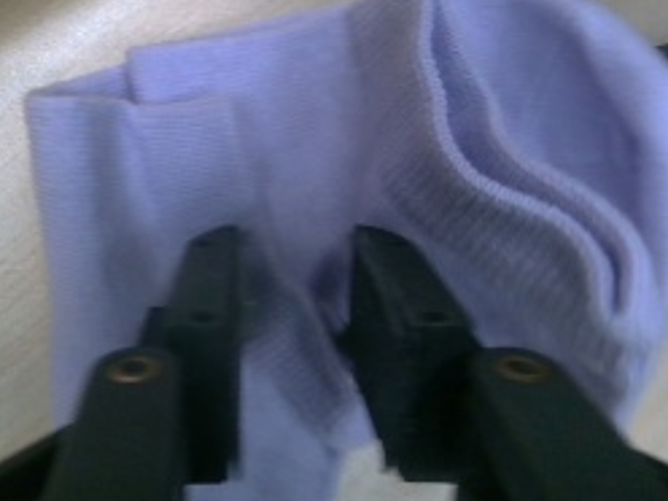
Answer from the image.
Distance from the surface at x=443, y=211 to the surface at x=189, y=17?
about 6.0 centimeters
Give the depth of the surface at x=653, y=122 relative to the camera.
about 9.2 centimeters
How far is it from the surface at x=653, y=122 over to the surface at x=650, y=329?
about 3.0 centimeters
